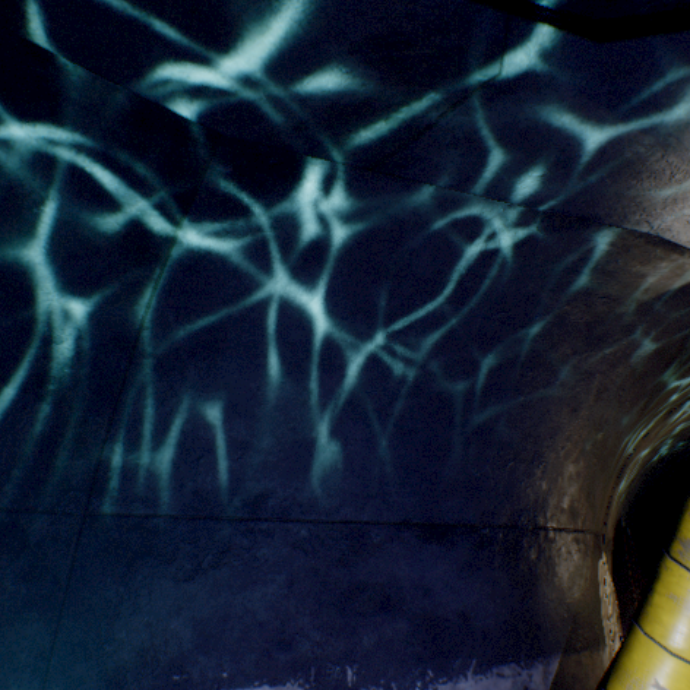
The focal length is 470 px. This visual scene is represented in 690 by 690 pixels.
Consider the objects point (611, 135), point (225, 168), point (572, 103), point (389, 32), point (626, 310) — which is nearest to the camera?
point (389, 32)

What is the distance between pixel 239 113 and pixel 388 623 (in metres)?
3.16

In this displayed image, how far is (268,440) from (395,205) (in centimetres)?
170

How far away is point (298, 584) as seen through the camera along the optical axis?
3076mm

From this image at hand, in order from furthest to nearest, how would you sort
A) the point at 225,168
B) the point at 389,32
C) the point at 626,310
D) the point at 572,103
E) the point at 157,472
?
the point at 626,310, the point at 157,472, the point at 225,168, the point at 572,103, the point at 389,32

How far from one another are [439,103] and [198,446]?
93.1 inches

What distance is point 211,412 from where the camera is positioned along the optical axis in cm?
299

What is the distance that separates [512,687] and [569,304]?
2.68 metres

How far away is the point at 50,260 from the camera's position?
2423 mm

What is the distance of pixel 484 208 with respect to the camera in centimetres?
264

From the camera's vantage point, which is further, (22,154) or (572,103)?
(22,154)

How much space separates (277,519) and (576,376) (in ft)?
8.12

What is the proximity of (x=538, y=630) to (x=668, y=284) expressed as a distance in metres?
2.68

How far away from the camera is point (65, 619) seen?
2.62 metres

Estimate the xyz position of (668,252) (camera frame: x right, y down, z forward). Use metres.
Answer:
(2.09, -0.60, 3.00)

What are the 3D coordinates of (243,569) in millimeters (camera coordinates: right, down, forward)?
(-647, 1430, 2989)

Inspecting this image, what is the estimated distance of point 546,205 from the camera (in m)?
2.49

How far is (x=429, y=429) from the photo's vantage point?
11.1ft

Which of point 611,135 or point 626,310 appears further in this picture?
point 626,310

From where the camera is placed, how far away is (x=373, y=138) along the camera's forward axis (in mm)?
2106

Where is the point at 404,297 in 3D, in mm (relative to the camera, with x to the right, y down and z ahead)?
(383, -307, 3014)

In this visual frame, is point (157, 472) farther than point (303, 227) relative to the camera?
Yes

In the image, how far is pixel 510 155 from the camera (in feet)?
7.17
